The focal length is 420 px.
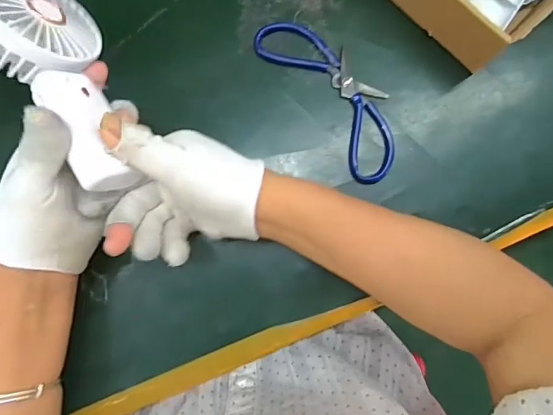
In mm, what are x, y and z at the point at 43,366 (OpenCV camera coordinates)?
(-164, 111, 335)

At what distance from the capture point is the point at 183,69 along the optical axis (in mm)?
382

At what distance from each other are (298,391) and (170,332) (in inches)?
4.62

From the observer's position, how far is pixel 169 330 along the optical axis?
379mm

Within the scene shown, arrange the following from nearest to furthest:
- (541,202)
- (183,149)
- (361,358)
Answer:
(183,149) → (541,202) → (361,358)

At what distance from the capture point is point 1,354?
12.52 inches

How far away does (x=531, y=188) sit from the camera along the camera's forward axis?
0.36m

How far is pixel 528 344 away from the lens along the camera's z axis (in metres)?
0.29

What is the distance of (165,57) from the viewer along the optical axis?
0.38m

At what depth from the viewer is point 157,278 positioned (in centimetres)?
37.8

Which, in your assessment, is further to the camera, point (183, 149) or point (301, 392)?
point (301, 392)

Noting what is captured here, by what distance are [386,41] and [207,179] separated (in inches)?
8.53

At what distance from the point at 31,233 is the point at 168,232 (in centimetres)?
8.7

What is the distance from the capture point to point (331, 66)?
14.48 inches

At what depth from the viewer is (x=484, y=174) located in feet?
1.19

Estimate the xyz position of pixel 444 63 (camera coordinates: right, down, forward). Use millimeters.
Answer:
(157, -135, 368)

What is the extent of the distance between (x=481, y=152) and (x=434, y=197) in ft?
0.20

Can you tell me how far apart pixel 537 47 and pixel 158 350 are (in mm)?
440

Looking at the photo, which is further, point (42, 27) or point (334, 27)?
point (334, 27)

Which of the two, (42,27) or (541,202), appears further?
(541,202)

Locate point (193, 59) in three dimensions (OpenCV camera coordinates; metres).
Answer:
(-0.074, -0.137, 0.381)

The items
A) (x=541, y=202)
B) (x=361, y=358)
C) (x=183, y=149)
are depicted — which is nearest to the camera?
(x=183, y=149)

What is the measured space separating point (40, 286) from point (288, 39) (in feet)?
0.91
